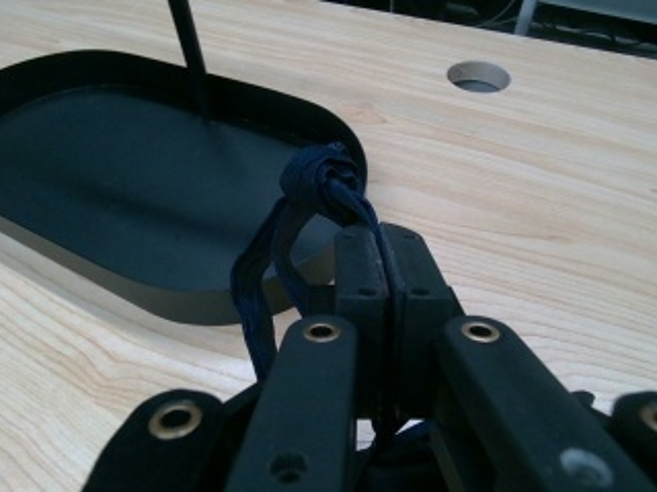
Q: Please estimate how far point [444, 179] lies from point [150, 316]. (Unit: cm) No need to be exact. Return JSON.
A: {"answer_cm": 18}
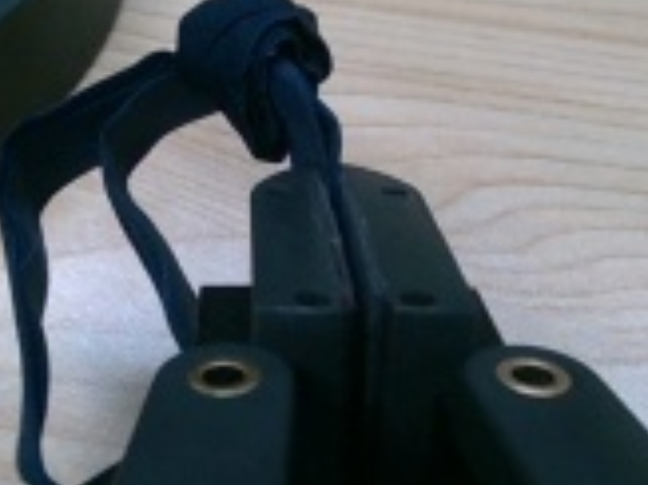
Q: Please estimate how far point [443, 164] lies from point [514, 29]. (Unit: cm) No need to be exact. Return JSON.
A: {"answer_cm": 4}
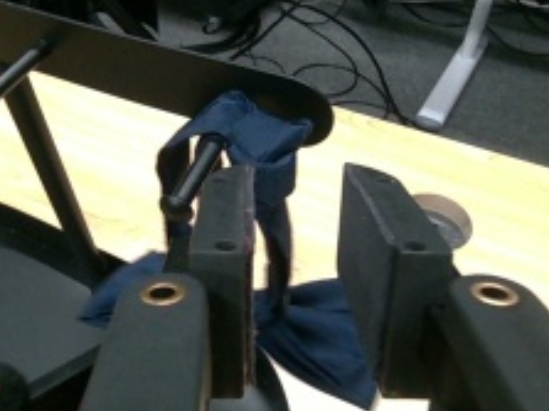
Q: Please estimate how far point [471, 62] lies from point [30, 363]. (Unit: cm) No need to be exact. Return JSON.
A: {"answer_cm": 149}
